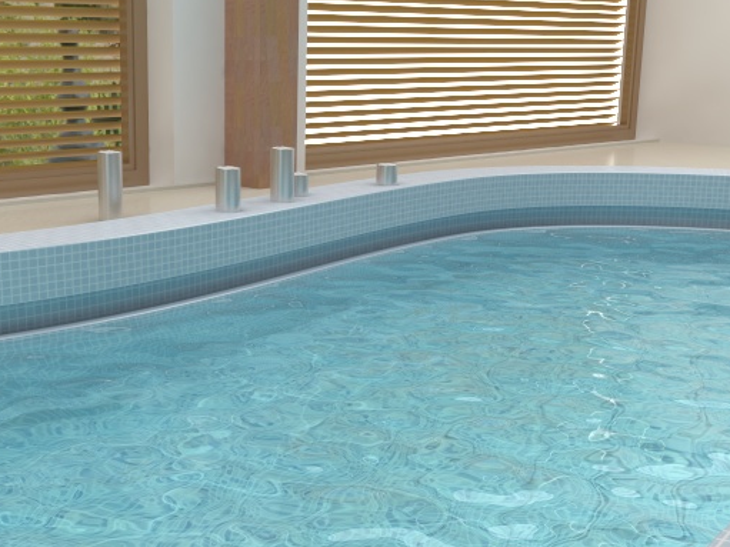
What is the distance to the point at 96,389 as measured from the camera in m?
4.08

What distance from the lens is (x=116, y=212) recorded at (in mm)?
5892

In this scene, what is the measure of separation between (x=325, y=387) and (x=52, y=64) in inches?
141

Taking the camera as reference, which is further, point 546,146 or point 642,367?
point 546,146

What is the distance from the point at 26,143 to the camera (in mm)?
6947

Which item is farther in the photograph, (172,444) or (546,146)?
(546,146)

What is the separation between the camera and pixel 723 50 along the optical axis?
10607 millimetres

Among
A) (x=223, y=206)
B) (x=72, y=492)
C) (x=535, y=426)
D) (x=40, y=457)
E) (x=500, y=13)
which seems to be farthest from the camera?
(x=500, y=13)

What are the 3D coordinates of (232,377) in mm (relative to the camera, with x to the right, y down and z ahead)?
(-450, 353, 4263)

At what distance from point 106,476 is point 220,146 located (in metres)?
4.29

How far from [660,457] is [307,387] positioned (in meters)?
1.19

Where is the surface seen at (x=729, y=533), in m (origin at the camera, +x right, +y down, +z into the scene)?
(0.61, 0.44, 2.15)

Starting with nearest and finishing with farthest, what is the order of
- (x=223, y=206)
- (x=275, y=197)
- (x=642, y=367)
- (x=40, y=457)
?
(x=40, y=457)
(x=642, y=367)
(x=223, y=206)
(x=275, y=197)

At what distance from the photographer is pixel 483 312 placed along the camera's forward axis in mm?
5396

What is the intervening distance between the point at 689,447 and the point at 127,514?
64.8 inches

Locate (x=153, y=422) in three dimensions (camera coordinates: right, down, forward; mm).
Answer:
(-634, 445, 3751)

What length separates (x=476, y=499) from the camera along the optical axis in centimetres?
321

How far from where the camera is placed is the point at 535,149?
10.1m

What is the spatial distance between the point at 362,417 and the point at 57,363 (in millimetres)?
1191

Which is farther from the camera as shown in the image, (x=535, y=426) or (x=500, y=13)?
(x=500, y=13)

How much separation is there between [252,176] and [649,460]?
4.13 m

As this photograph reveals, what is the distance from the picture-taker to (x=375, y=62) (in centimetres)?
899

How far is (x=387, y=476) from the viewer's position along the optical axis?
132 inches
